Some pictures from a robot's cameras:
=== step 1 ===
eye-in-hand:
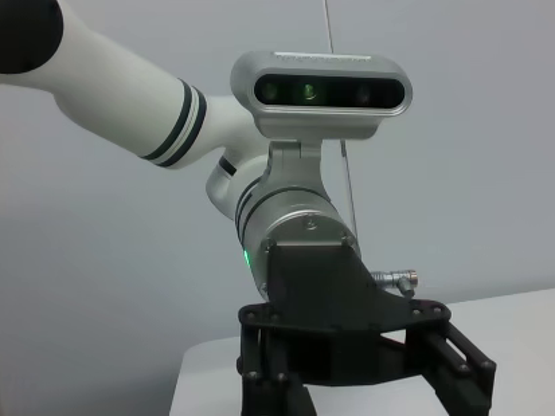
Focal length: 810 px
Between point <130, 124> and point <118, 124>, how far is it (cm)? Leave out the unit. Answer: 0.7
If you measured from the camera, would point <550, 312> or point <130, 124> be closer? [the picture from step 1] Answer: point <130, 124>
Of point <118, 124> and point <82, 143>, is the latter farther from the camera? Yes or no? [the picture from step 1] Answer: yes
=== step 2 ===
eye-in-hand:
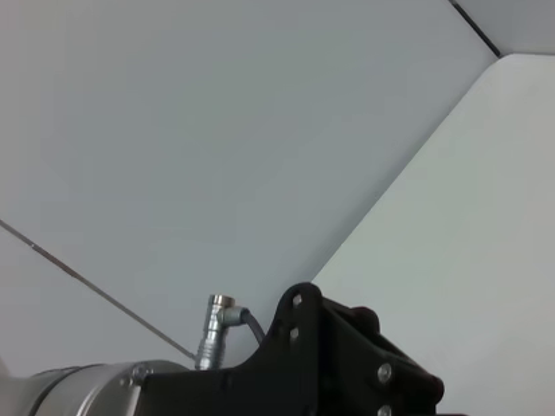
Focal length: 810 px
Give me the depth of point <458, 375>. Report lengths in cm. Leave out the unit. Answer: 52.7
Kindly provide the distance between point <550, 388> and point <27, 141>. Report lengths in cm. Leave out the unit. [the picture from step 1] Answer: 53.8
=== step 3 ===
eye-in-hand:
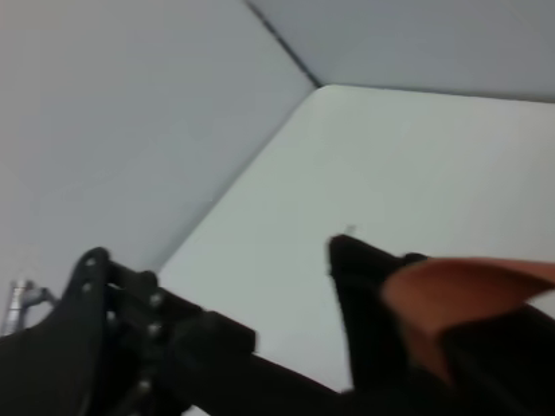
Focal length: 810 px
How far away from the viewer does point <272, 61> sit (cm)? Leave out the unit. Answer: 80.7
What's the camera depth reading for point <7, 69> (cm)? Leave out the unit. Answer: 68.9
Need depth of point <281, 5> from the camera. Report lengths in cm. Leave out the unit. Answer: 73.7
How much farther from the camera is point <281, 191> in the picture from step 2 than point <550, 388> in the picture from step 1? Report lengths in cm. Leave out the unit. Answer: 12.7
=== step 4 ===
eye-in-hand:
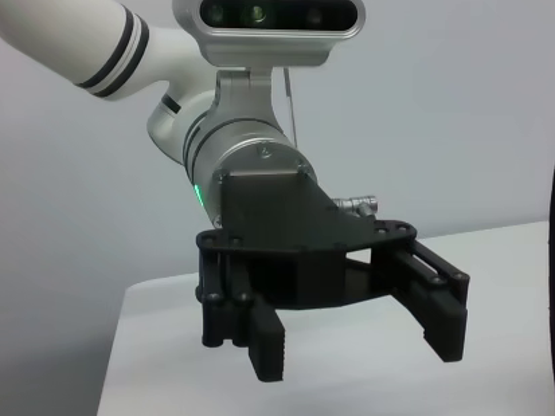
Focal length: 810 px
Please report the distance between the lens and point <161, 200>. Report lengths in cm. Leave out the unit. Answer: 83.4
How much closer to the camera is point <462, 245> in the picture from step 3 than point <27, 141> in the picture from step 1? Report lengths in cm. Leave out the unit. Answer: 29.2
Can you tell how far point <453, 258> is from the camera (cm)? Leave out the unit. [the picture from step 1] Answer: 85.0
